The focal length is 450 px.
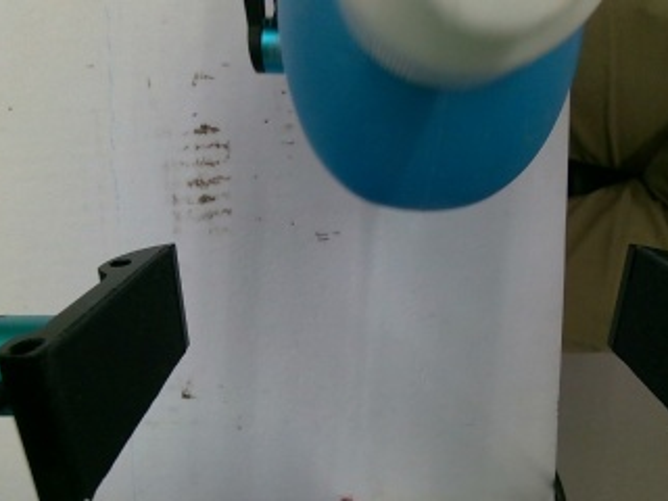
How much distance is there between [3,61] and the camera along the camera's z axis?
0.302 metres

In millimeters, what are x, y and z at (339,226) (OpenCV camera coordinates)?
(4, -16, 300)

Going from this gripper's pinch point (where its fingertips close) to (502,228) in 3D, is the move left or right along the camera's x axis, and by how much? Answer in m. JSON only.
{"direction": "right", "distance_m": 0.096}

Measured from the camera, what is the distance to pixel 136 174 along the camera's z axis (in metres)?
0.304

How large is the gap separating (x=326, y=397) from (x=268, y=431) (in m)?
0.047

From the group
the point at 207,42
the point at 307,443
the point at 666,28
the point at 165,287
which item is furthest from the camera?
the point at 666,28

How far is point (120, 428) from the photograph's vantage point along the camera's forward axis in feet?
0.252

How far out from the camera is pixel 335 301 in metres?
0.305

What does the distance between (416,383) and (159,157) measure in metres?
0.228

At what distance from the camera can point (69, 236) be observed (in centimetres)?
31.0

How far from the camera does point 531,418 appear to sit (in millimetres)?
305

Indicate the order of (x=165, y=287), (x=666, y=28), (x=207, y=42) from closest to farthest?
(x=165, y=287), (x=207, y=42), (x=666, y=28)

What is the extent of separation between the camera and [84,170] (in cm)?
30.6

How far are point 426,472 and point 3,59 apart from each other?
15.52 inches

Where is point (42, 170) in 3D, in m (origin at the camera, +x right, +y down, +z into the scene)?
(-0.192, -0.053, 0.307)

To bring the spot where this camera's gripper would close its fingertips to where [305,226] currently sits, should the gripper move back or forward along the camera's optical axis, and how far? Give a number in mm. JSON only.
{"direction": "forward", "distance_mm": 188}

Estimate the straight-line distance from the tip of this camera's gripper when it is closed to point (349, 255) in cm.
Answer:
18.9

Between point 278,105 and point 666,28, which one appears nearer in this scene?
point 278,105

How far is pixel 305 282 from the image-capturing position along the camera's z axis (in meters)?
0.305

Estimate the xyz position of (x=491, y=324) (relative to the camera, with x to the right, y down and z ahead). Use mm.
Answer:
(106, 50, 301)

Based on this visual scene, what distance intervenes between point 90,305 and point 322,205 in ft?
0.761

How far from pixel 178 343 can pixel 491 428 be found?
27.2cm

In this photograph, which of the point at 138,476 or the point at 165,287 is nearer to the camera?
the point at 165,287

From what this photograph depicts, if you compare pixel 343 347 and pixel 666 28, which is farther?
pixel 666 28

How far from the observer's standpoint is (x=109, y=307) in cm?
7.5

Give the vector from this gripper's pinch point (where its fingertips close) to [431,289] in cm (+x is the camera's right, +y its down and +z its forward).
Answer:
(5.0, 1.8, 18.8)

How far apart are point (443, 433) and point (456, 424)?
1.0 centimetres
